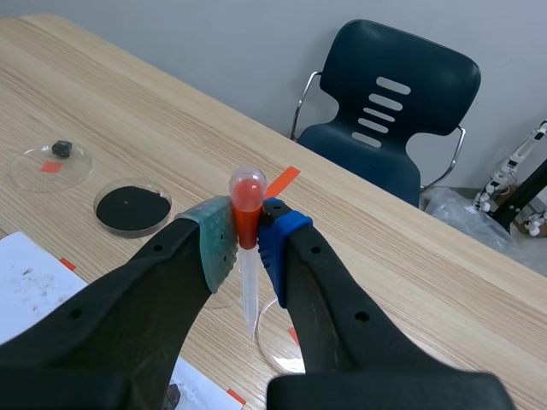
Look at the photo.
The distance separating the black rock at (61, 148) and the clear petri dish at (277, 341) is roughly 14.6 in.
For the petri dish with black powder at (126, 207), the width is 3.5 in.
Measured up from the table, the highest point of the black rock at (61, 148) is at 0.6 in.
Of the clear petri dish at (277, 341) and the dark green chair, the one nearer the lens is the clear petri dish.
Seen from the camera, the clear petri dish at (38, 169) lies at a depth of 16.5 in.
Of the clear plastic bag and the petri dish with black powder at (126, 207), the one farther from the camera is the clear plastic bag.
